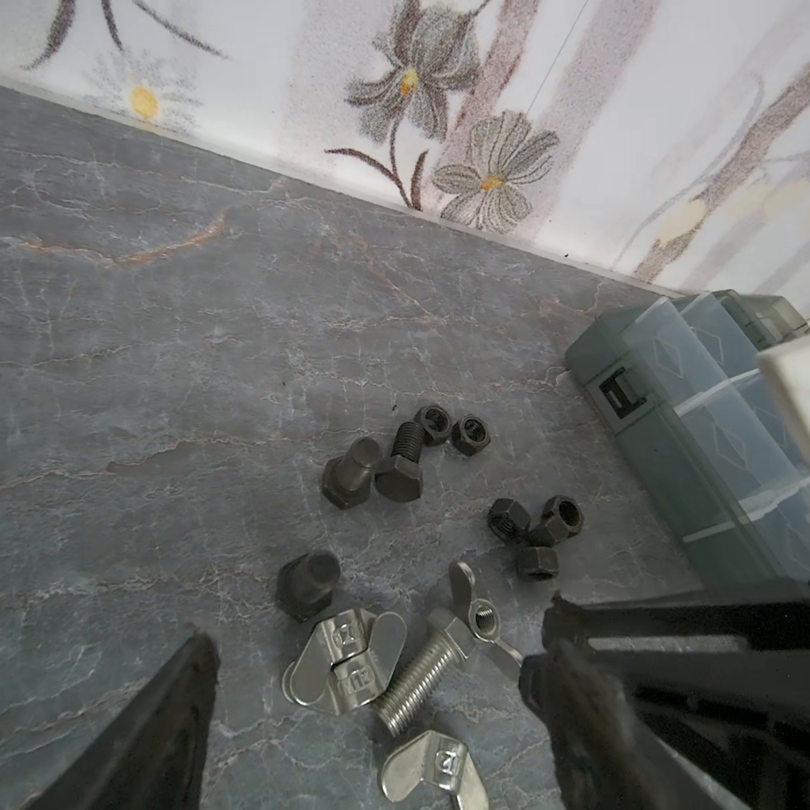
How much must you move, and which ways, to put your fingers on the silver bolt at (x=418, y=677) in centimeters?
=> 1.8 cm to the right, 9.7 cm down and 6.1 cm forward
